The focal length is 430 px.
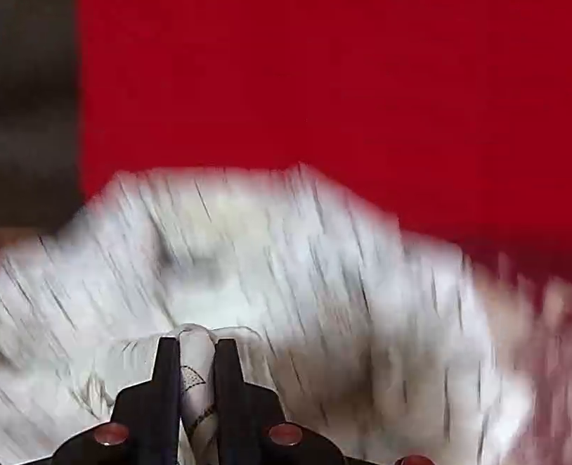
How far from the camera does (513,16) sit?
0.888 ft

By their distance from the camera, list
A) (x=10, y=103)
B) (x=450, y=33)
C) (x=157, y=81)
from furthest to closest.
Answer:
(x=10, y=103) > (x=157, y=81) > (x=450, y=33)

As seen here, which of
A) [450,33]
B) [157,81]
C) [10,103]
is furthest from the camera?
[10,103]

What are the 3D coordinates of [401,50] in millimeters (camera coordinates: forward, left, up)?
(302, -94, 136)

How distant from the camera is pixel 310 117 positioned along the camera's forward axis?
332 millimetres

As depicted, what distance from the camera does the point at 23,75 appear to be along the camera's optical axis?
15.82 inches

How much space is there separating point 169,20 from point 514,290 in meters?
0.340

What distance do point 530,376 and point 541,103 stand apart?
19.7cm

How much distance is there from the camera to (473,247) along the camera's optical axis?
0.300 metres

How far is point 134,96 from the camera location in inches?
13.82

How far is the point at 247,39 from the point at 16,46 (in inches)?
11.27

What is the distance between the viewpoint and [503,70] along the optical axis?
0.283 metres

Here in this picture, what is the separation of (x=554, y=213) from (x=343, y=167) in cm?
17.6

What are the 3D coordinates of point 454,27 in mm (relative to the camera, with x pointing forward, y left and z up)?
(286, -136, 151)

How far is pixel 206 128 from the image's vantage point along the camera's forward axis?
1.147 feet

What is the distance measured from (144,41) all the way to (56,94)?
0.141 m

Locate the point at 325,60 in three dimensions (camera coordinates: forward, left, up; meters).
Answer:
(0.319, -0.035, 0.132)

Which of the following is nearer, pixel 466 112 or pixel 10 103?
pixel 466 112

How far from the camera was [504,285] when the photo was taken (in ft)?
0.860

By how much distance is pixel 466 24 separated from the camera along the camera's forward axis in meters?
0.283

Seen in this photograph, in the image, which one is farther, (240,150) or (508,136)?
(240,150)

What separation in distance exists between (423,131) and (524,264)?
0.122 meters

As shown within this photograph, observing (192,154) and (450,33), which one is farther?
(192,154)
